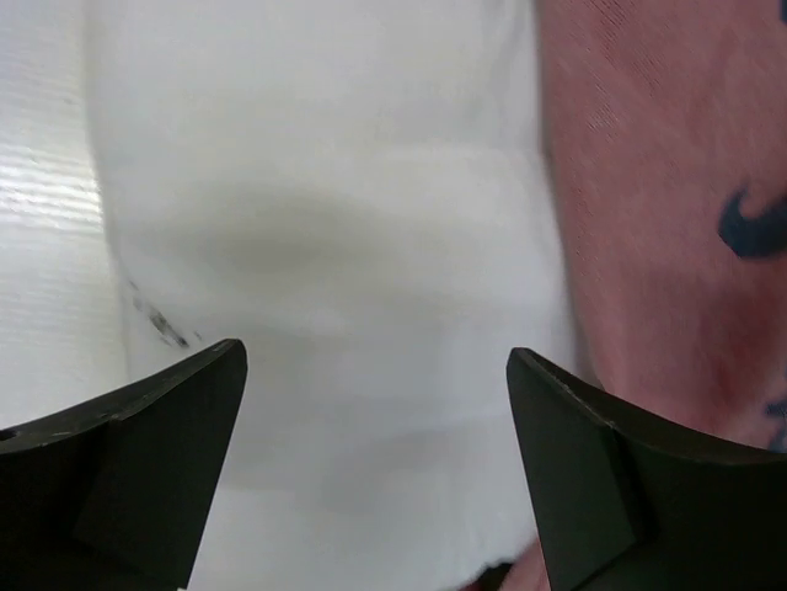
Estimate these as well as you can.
Prompt: To remove the pillowcase at [664, 185] from the shot by discarding one half, left or right, which half goes? Format: JSON
Response: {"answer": "right"}

Prompt: If grasping right here misses the pillowcase at [664, 185], should the retry be further to the right or left in the camera view? Format: JSON
Response: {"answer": "right"}

